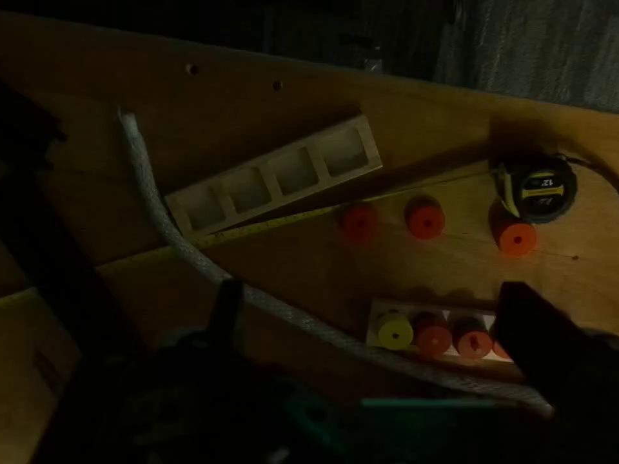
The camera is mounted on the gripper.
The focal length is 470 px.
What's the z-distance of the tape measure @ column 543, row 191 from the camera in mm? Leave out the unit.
442

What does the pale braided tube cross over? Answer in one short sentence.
The braided tube crosses over the extended measuring tape on the wooden surface.

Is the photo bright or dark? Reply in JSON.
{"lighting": "dark"}

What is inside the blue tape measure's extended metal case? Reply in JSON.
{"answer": null, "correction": "The tape measure's case is black and yellow, not blue, and its inside can't be seen."}

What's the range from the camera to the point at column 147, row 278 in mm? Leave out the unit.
516

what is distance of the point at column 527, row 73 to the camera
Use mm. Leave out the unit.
1245

